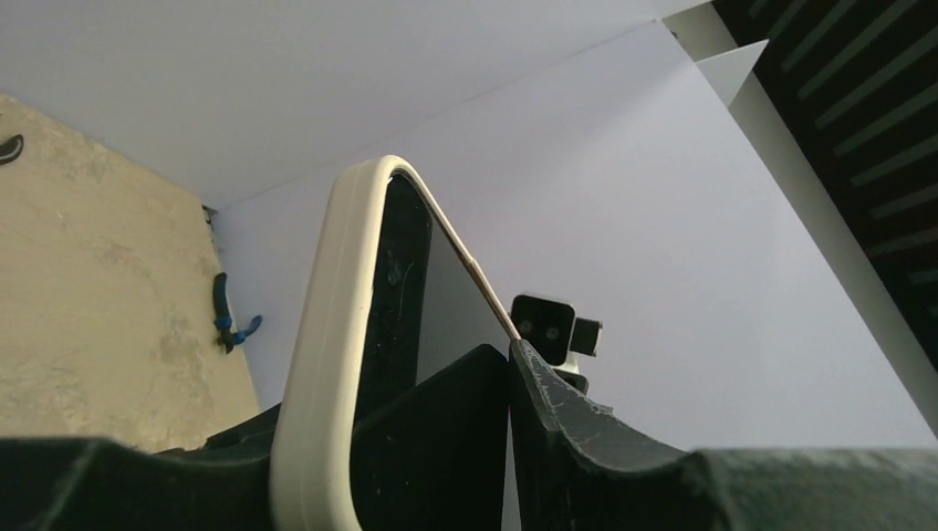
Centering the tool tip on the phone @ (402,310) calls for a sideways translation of 0.6cm to the left.
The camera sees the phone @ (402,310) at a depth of 9.0cm.
